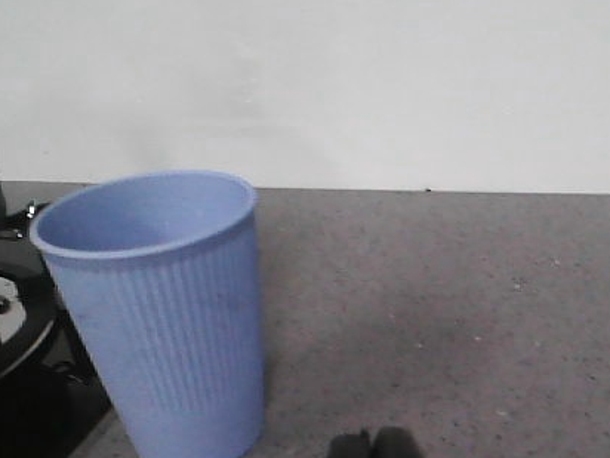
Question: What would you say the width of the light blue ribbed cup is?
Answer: 7 centimetres.

